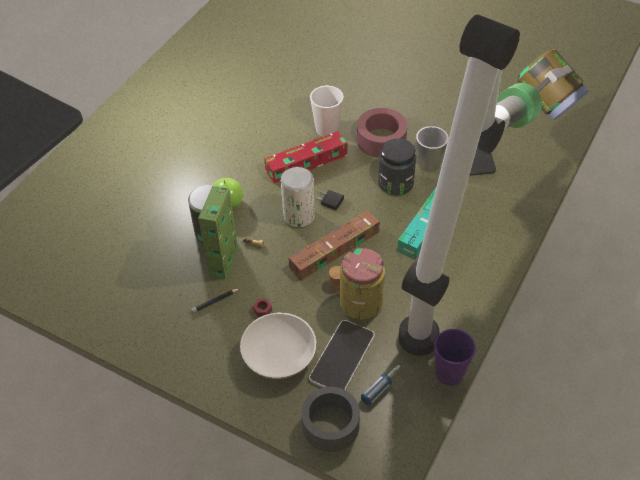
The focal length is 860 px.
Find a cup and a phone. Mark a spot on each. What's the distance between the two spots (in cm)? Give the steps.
Cup: pixel (453, 351), depth ≈ 157.5 cm
Phone: pixel (342, 356), depth ≈ 160.5 cm
Difference in the image plane ≈ 20.3 cm
Depth difference = 160.5 − 157.5 = 3.0 cm
Straight-line distance = √(difference in the image plane² + depth difference²) = √(20.3² + 3.0²) = 20.5 cm
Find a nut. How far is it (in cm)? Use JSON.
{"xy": [260, 304], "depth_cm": 168.4}
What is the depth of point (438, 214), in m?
1.374
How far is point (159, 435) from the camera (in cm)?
242.5
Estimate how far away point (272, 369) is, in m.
1.595
